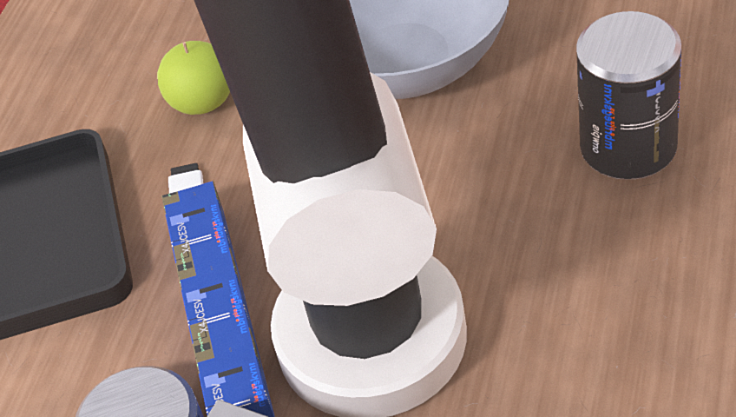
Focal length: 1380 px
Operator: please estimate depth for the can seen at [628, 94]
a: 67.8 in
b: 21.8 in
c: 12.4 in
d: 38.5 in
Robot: d
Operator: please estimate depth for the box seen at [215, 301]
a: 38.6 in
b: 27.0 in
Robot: a
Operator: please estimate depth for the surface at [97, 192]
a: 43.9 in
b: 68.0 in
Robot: a
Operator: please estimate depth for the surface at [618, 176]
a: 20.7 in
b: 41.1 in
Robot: b
